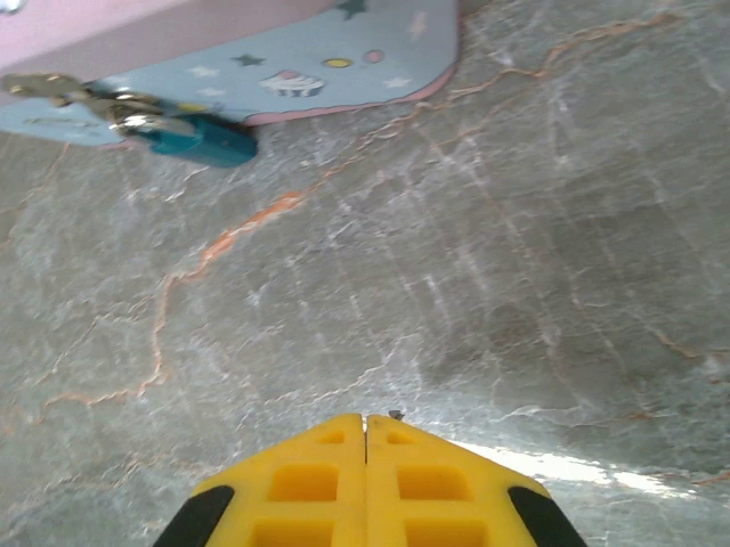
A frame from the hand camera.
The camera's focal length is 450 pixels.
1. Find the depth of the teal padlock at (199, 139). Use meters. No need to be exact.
0.14 m
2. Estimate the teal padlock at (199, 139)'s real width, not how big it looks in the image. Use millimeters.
14 mm
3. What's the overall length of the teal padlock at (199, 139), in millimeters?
44 mm
